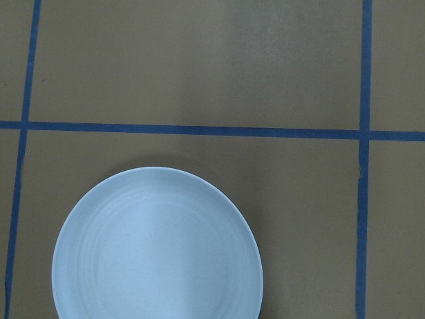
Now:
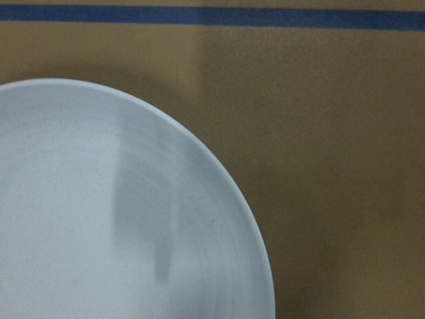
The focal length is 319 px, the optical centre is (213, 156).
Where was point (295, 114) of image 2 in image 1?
[272, 179]
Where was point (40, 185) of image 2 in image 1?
[140, 218]
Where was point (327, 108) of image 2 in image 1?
[288, 177]
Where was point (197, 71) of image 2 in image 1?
[222, 158]
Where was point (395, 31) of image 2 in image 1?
[319, 138]
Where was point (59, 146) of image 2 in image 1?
[150, 197]
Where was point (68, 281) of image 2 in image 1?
[154, 271]
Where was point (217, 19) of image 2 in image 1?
[231, 132]
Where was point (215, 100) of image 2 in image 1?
[231, 173]
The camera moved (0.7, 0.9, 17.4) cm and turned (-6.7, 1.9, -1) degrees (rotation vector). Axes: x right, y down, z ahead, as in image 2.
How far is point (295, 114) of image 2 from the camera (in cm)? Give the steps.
In image 1: (272, 179)
Lens distortion: small
Without the rotation = (272, 179) rotated by (6.7, -1.9, 1) degrees = (261, 143)
Disparity in x = 261 - 295 = -34 px
Pixels from centre = 261 - 213 = 48 px
Depth = (focal length * move right - pixels from centre * move ahead) / disparity = (319 * 0.7 - 48 * 17.4) / (-34) = (223.3 - 835.2) / (-34) = -611.9 / (-34) = 18.0 cm
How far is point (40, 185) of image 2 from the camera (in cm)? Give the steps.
In image 1: (140, 218)
Lens distortion: small
Without the rotation = (140, 218) rotated by (6.7, -1.9, 1) degrees = (129, 179)
Disparity in x = 129 - 40 = 89 px
Pixels from centre = 129 - 213 = -84 px
Depth = (focal length * move right - pixels from centre * move ahead) / disparity = (319 * 0.7 - (-84) * 17.4) / 89 = (223.3 - (-1461.6)) / 89 = 1684.9 / 89 = 18.9 cm
